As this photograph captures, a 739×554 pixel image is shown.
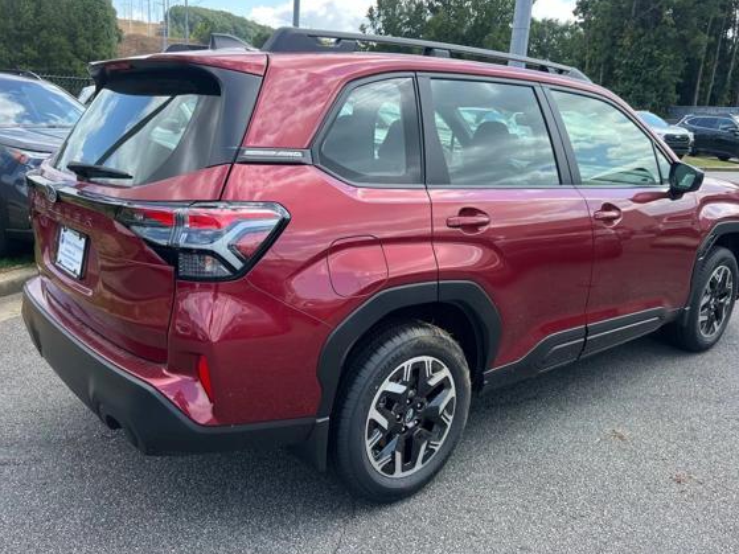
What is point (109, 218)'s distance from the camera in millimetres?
2307

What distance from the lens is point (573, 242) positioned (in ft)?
10.4

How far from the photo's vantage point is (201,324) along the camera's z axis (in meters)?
2.12

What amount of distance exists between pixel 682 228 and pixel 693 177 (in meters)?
0.31

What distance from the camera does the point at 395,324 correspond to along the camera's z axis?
8.63ft

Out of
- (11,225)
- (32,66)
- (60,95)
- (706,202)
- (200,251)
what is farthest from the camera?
(32,66)

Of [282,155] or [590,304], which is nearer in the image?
[282,155]

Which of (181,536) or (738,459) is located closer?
(181,536)

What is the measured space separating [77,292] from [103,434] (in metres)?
0.97

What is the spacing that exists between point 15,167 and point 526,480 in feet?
15.5

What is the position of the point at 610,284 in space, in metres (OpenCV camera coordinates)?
(1.29, 0.04, 3.49)

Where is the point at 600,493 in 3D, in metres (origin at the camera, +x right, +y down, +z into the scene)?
(1.02, 0.96, 2.88)

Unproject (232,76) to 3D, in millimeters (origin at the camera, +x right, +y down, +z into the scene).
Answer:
(-478, -699, 2275)

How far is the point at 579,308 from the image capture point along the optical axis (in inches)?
132

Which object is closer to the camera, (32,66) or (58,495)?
(58,495)

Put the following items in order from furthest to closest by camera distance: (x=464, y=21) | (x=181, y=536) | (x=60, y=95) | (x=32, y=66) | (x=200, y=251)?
(x=464, y=21), (x=32, y=66), (x=60, y=95), (x=181, y=536), (x=200, y=251)

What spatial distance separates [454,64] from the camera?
293 cm

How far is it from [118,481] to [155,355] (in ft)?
3.06

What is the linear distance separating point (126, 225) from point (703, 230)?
350 centimetres

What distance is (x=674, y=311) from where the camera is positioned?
13.6ft

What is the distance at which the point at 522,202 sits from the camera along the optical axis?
9.72 ft

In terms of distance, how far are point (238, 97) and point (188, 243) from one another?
1.81ft

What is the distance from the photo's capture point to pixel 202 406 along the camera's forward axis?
220 centimetres
